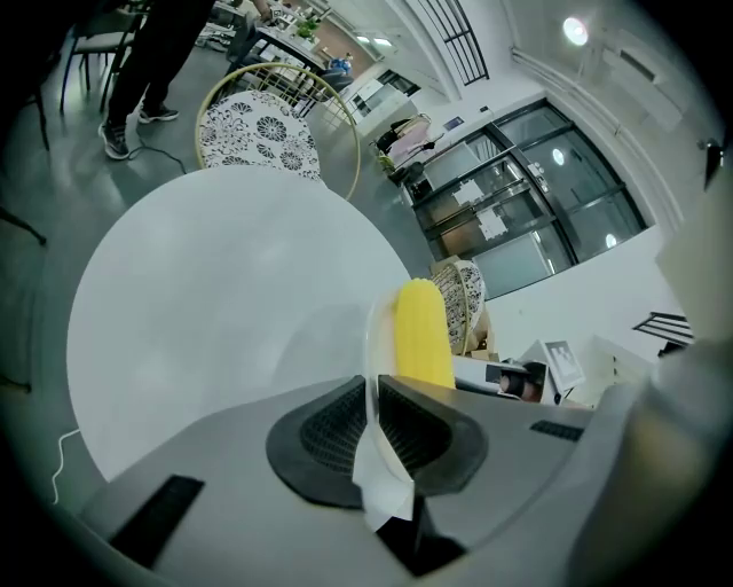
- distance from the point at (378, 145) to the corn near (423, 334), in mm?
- 4771 mm
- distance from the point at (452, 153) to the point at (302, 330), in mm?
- 4872 mm
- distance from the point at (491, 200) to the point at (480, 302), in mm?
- 3617 mm
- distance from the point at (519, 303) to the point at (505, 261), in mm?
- 831 mm
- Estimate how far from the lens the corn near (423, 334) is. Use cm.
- 13.8 cm
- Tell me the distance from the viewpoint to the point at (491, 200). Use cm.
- 282.2 cm
